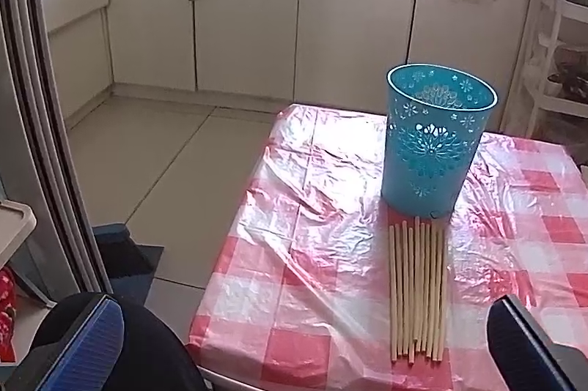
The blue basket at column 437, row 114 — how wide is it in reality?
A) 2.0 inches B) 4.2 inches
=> B) 4.2 inches
